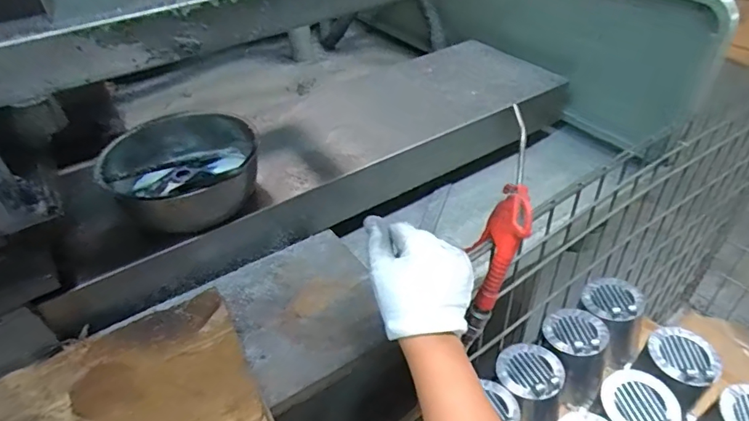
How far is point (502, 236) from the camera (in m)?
0.463
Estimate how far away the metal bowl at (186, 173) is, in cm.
60.1
